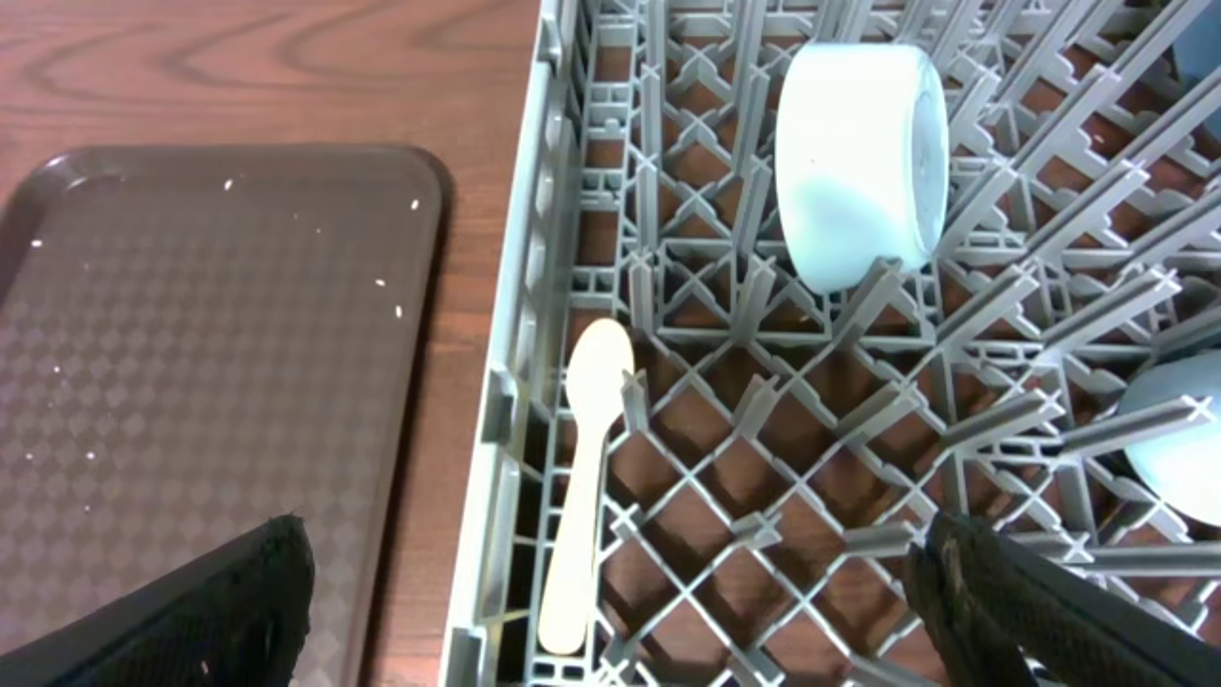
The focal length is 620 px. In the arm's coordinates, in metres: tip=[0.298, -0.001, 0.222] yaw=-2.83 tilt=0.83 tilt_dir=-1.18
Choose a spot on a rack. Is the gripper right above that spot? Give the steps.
Rack: pixel (510, 382)
Where the gripper would land: (648, 589)
Error right in the image ≈ -0.052 m
Error up in the image ≈ 0.079 m
Image right, in the arm's axes = (cos(yaw), sin(yaw)) = (cos(-2.83), sin(-2.83)) = (-0.952, -0.307)
Image up, in the arm's axes = (-sin(yaw), cos(yaw)) = (0.307, -0.952)
Move = error right * image right + error up * image up = -0.052 * (-0.952, -0.307) + 0.079 * (0.307, -0.952) = (0.074, -0.059) m
Goal = tip + move = (0.298, -0.001) + (0.074, -0.059) = (0.372, -0.060) m
Length of the move = sqrt(0.074^2 + (-0.059)^2) = 0.095 m
Lined up (within 0.02 m)? 0.095 >= 0.02, so no
